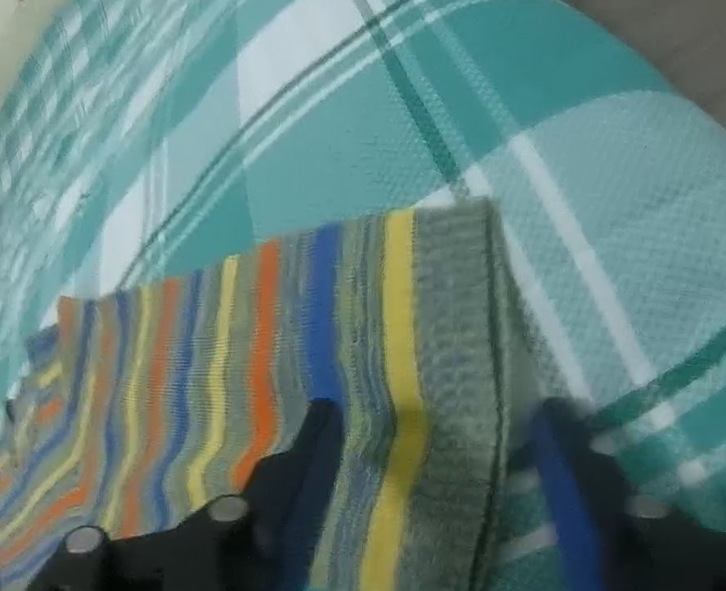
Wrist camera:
**Need depth of the point at x=565, y=403 from the camera. [centimetres] Number only.**
10

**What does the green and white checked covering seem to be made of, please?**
It seems to be made of woven fabric.

**Say the depth of the point at x=297, y=206. [centimetres] Number only.**
18

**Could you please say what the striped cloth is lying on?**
On a teal and white plaid cloth.

**Estimate depth: the ribbed hem at pixel x=458, y=375. [centimetres] Number only.**
12

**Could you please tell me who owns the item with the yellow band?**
I'm sorry, but the photo can't show who owns it.

**How long would a straight line from the point at x=469, y=98 to the ribbed hem at pixel x=458, y=375 be, in centimetres? Number only.**
8

